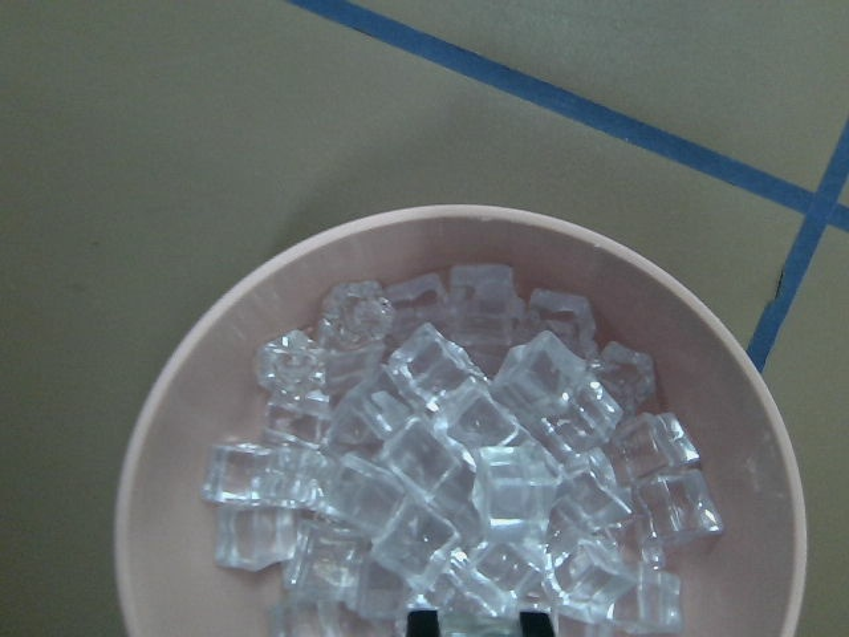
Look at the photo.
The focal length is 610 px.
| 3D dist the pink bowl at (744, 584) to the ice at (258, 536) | 166 mm. |
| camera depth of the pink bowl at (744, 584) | 195 mm. |
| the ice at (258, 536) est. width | 27 mm. |
